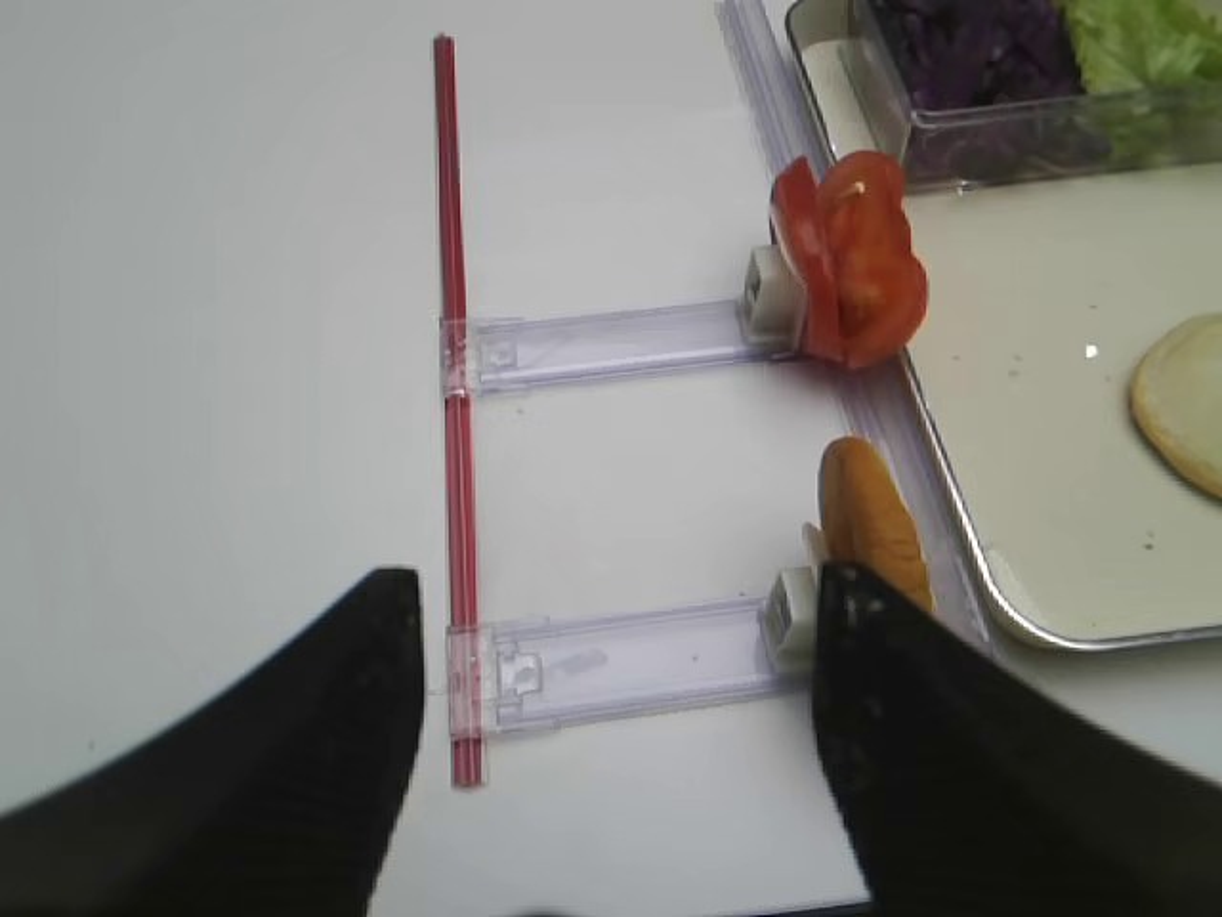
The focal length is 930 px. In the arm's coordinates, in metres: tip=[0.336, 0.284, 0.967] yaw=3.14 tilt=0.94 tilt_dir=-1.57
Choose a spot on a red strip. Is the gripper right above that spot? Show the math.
Red strip: at (461, 476)
Going straight down, the gripper lands at: (616, 862)
Offset right in the image ≈ -0.060 m
Offset up in the image ≈ 0.140 m
Image right, in the arm's axes = (cos(yaw), sin(yaw)) = (cos(3.14), sin(3.14)) = (-1.000, 0.002)
Image up, in the arm's axes = (-sin(yaw), cos(yaw)) = (-0.002, -1.000)
Move = offset right × image right + offset up × image up = -0.060 × (-1.000, 0.002) + 0.140 × (-0.002, -1.000) = (0.060, -0.140) m
Target = tip + move = (0.336, 0.284) + (0.060, -0.140) = (0.396, 0.144) m
Distance to move = √(0.060² + (-0.140)²) = 0.152 m
Lined up (within 0.02 m)? 0.152 ≥ 0.02, so no
